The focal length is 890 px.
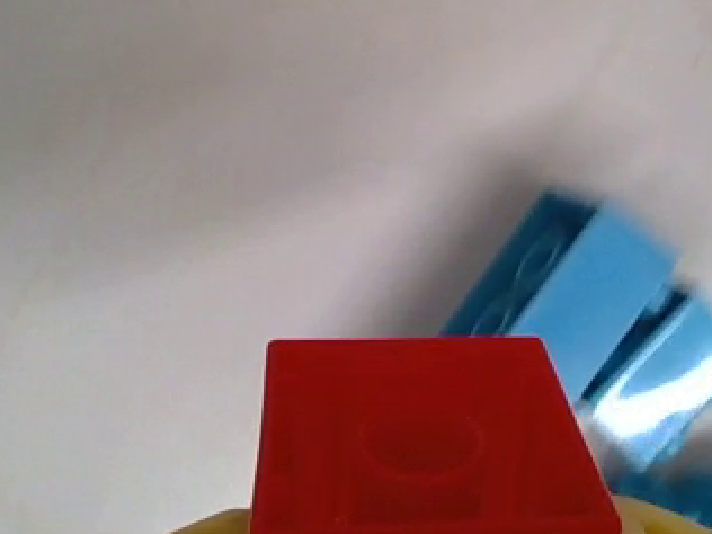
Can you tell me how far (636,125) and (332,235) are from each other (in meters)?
0.07

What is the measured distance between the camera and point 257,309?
186 millimetres

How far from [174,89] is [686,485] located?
0.14 metres

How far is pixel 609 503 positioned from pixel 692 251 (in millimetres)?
133

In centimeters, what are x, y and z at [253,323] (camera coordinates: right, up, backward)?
(-2.1, -1.1, -18.6)

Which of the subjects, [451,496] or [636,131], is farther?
[636,131]

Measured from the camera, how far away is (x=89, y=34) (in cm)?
17.1

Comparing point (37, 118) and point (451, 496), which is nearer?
point (451, 496)

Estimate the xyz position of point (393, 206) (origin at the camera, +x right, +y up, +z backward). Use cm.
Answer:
(0.8, 1.3, -18.5)

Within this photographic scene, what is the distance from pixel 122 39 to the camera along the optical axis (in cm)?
17.2

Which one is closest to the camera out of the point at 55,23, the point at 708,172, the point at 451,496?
the point at 451,496

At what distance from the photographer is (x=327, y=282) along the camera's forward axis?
18.6cm

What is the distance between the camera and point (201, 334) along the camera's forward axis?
18.5cm

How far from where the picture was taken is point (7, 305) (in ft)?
0.59

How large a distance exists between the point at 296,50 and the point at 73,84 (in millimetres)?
43

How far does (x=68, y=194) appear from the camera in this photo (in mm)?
177

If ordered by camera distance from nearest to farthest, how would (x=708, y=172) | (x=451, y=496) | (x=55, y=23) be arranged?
(x=451, y=496) < (x=55, y=23) < (x=708, y=172)

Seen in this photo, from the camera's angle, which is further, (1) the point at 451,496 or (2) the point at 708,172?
(2) the point at 708,172

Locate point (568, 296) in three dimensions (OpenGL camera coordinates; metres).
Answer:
(0.039, -0.005, -0.160)

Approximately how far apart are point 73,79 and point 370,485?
0.12 m

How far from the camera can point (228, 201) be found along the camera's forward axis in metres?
0.18

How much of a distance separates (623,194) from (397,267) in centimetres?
5.2

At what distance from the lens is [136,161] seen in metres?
0.18
